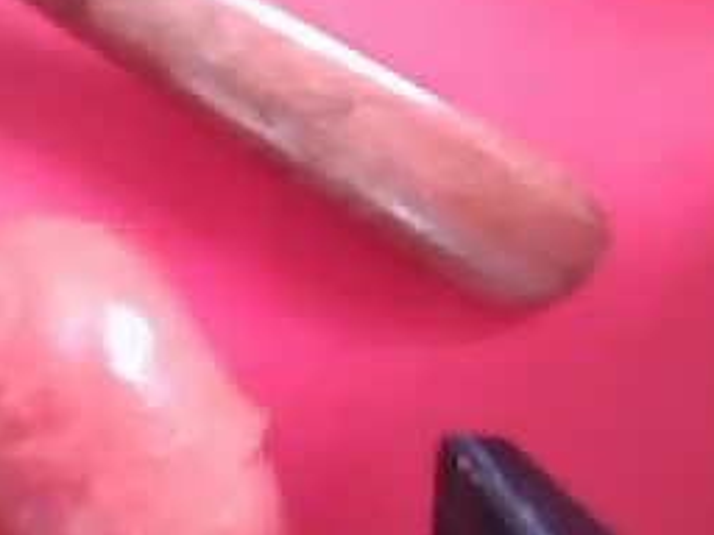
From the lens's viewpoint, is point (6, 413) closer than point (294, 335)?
Yes

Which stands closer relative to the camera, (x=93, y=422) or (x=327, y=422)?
(x=93, y=422)

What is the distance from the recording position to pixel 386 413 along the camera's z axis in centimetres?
14.3

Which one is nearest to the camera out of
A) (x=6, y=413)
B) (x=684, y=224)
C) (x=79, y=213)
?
(x=6, y=413)

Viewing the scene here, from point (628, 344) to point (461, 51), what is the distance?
1.45 inches

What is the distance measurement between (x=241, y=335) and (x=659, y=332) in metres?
0.046

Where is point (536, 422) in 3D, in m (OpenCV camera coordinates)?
(0.018, 0.016, 0.149)

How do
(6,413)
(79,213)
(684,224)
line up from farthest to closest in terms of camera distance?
(684,224) → (79,213) → (6,413)

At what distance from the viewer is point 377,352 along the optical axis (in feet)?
0.465

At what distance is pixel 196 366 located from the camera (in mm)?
118

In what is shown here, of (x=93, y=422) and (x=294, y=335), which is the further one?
(x=294, y=335)

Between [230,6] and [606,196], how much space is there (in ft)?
0.156

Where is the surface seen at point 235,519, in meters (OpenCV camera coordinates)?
(-0.010, 0.021, 0.118)

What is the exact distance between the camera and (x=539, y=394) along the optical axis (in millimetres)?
149

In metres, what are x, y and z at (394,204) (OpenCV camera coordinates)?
(0.004, -0.006, 0.133)

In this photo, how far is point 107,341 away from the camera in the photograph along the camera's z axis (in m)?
0.111

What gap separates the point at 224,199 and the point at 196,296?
0.39 inches

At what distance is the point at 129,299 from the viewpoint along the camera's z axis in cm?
11.4

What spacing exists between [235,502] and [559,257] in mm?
44

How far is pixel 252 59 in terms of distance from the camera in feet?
0.402

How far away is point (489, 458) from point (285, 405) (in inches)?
1.22

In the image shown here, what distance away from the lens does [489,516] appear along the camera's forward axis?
0.107 metres

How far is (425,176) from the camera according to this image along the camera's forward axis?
0.132 m
